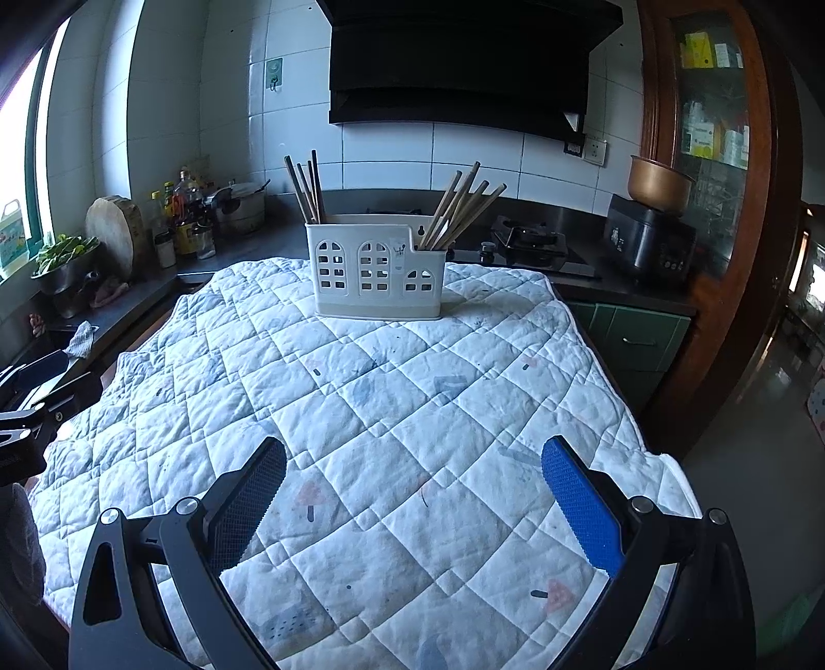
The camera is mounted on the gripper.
Quick one: depth of the white utensil holder? No need to be exact. Spell it out. -> Forty-two centimetres
How wide does the white utensil holder measure? No need to be exact. Spell it out. -> Nineteen centimetres
Tell me the distance between the quilted white cloth @ (413, 538) and the white utensil holder @ (367, 266). No need to be exact. Spell it out. -> Thirty-four centimetres
